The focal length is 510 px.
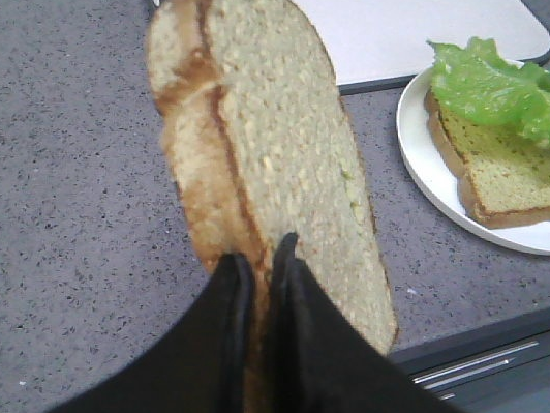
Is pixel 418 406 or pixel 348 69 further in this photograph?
pixel 348 69

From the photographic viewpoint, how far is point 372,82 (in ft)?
1.357

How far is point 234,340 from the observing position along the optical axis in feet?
0.284

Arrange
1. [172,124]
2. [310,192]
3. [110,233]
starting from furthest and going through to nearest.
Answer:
1. [110,233]
2. [310,192]
3. [172,124]

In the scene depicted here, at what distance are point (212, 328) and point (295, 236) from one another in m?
0.046

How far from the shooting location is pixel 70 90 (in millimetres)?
383

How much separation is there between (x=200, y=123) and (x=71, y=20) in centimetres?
38.3

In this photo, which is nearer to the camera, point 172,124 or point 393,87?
point 172,124

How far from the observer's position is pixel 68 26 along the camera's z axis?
421 mm

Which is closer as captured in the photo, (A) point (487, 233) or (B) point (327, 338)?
(B) point (327, 338)

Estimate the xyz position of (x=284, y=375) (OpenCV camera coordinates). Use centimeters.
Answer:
(0.2, 2.9, 9.1)

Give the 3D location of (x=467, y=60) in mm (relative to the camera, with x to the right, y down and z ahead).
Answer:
(146, -111, 384)

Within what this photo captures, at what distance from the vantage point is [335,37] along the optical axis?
17.26 inches

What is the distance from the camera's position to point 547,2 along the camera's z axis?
0.507m

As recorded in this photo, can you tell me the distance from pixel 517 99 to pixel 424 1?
0.170 meters

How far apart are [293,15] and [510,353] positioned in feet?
0.822

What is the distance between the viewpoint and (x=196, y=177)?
110mm

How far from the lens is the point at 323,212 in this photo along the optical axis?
5.78 inches

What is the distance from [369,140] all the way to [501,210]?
0.345ft

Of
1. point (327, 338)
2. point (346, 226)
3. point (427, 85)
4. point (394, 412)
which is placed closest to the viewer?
point (394, 412)

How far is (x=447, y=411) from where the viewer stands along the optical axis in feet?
0.209

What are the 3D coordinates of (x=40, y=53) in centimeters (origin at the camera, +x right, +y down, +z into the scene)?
(-18.8, -12.3, 40.1)
